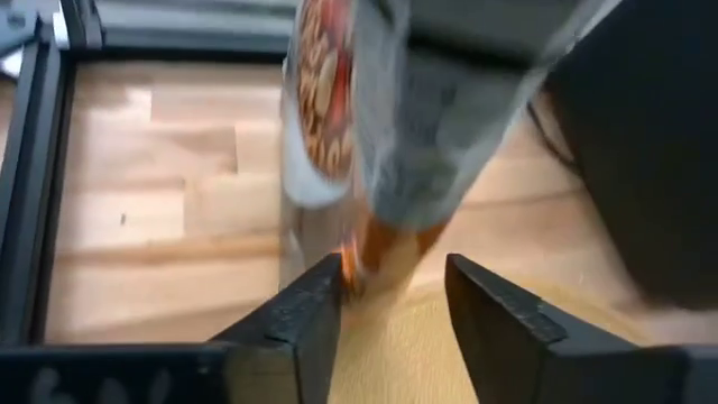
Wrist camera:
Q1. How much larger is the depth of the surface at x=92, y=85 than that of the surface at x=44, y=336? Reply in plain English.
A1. The depth of the surface at x=92, y=85 exceeds that of the surface at x=44, y=336 by 65 millimetres.

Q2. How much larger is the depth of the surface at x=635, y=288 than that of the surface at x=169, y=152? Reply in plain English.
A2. The depth of the surface at x=635, y=288 exceeds that of the surface at x=169, y=152 by 52 millimetres.

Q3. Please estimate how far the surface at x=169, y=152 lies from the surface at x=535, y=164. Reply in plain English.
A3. The direct distance between the surface at x=169, y=152 and the surface at x=535, y=164 works out to 300 millimetres.

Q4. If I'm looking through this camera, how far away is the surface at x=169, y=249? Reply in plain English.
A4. Relative to the camera, the surface at x=169, y=249 sits at a depth of 221 millimetres.

